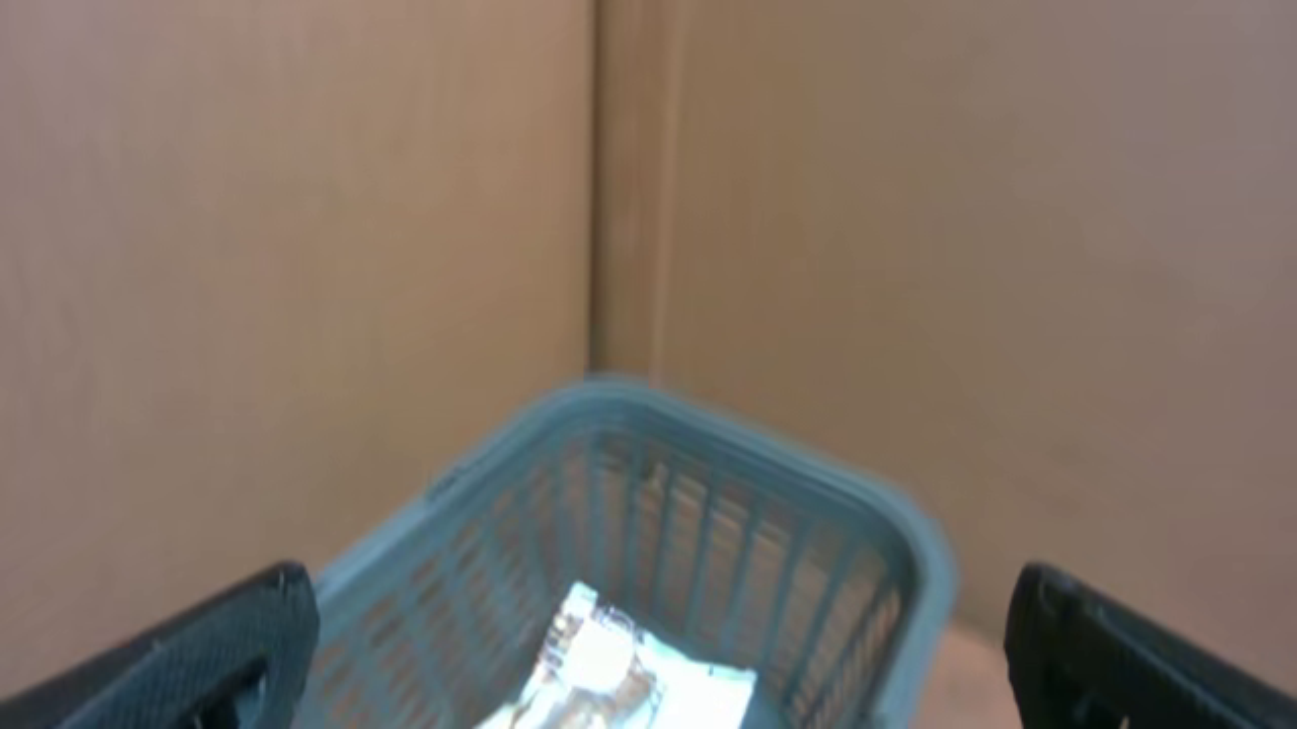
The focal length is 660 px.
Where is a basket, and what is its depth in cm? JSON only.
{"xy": [763, 555], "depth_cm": 48.8}
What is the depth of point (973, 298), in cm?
53.3
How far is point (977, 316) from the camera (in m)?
0.537
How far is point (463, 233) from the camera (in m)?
0.561
